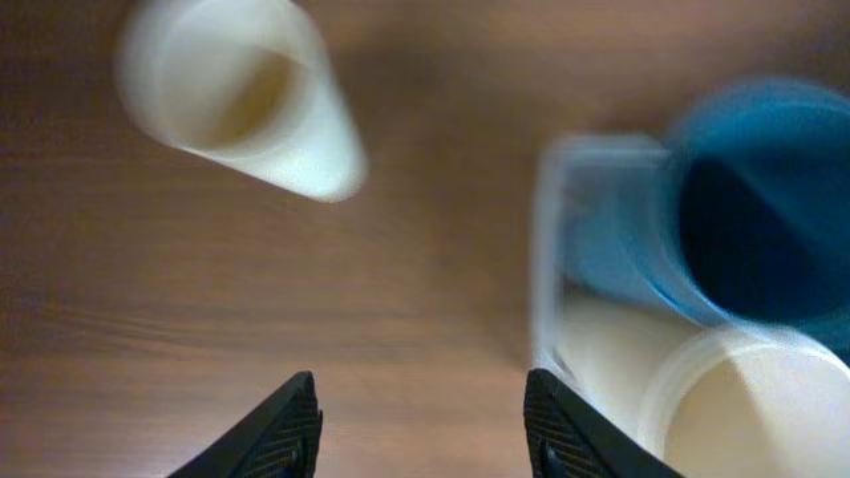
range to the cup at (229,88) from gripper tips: 22.1 centimetres
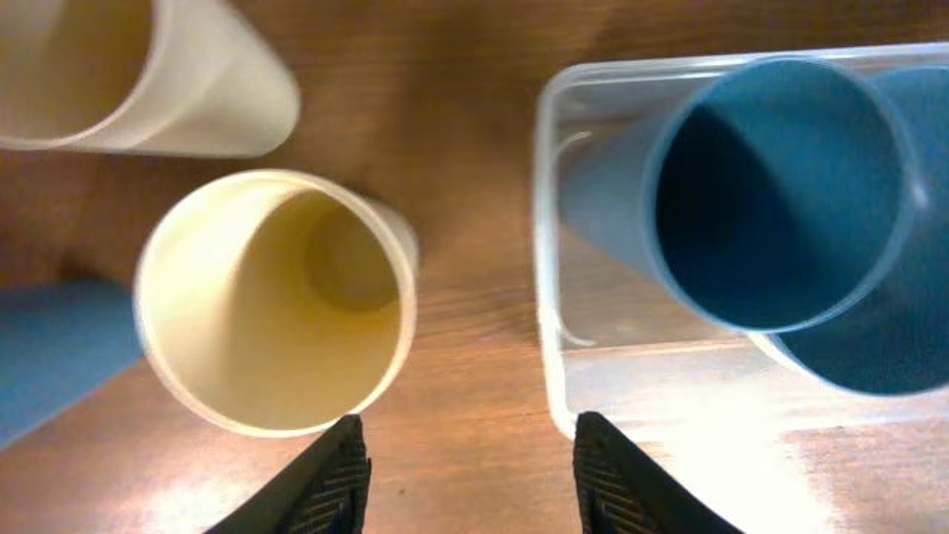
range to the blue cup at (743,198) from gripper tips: 20.7 centimetres
